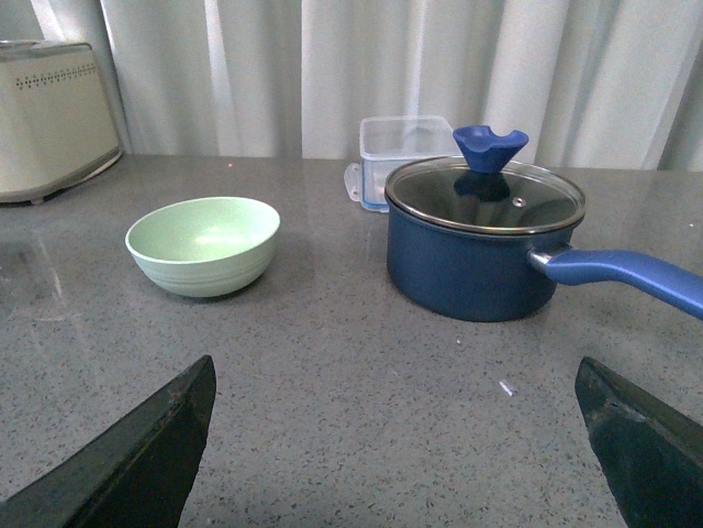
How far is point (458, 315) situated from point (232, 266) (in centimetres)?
19.3

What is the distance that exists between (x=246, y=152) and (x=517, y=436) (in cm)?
65.2

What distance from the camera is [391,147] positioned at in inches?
28.97

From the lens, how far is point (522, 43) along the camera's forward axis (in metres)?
0.630

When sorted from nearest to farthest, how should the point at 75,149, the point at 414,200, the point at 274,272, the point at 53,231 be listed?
the point at 414,200
the point at 274,272
the point at 53,231
the point at 75,149

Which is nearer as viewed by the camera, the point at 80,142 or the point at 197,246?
the point at 197,246

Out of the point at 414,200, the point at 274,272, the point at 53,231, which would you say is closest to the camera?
the point at 414,200

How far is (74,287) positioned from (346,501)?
0.335 metres

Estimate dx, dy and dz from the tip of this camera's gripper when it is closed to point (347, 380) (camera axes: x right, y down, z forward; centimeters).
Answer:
(-1.1, 5.6, 21.2)

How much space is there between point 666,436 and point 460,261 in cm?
26.9

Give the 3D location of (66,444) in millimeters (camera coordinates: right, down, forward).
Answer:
(-176, 108, 267)

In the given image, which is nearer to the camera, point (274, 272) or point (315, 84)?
point (274, 272)

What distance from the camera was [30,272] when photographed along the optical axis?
1.436 feet

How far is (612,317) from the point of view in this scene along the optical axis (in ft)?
1.231

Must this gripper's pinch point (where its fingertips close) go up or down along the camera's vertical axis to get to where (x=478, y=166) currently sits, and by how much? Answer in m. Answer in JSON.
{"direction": "up", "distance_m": 0.109}

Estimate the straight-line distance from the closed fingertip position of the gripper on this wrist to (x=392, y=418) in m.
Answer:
0.199

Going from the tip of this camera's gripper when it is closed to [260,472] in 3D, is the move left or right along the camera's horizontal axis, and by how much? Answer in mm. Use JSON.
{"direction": "left", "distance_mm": 60}

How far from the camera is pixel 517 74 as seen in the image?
65.3 cm

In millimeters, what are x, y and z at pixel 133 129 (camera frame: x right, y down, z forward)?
(-383, -245, 761)

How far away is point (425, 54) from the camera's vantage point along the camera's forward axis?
0.658 m

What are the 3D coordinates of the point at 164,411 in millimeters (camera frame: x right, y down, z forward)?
(-34, 26, 78)

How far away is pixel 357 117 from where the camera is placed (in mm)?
732

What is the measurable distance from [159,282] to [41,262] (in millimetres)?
186

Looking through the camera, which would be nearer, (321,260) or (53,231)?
(321,260)

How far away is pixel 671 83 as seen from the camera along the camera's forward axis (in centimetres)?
64.9

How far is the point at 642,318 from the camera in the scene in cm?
37.4

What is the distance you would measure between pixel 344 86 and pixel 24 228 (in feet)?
1.591
